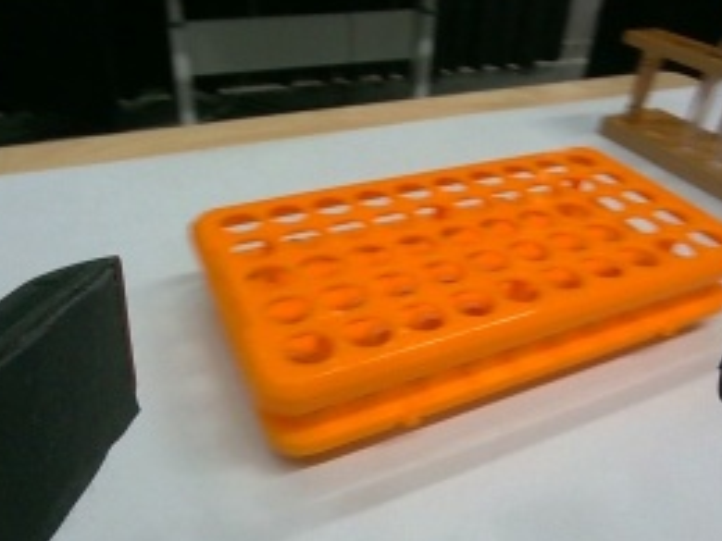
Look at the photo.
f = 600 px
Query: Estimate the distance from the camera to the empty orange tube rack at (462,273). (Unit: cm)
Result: 25.5cm
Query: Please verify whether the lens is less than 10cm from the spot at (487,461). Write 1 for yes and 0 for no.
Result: 0
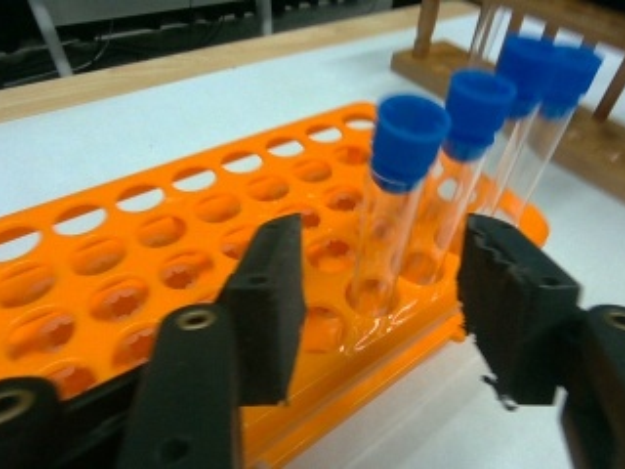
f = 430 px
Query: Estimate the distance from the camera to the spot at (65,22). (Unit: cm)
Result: 142.0cm
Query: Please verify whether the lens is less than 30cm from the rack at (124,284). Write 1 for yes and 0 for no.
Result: 1
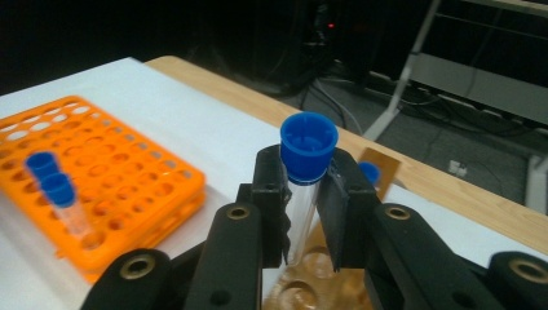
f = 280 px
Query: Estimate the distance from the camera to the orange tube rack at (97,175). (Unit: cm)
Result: 26.9cm
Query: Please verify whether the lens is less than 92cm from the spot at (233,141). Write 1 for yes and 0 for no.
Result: 1
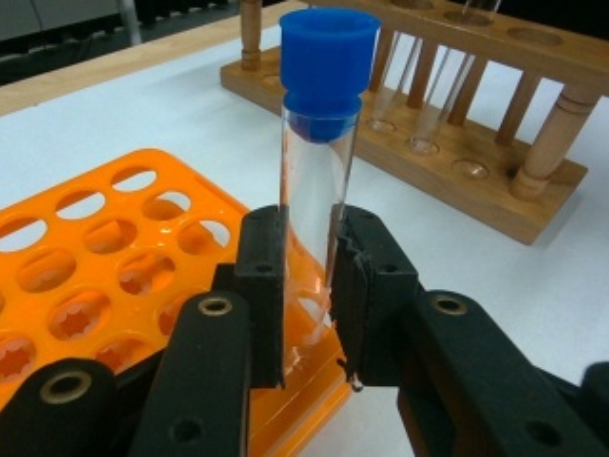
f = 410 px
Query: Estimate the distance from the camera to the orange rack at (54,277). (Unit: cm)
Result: 12.4cm
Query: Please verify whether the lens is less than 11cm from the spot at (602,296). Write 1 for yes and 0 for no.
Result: 0
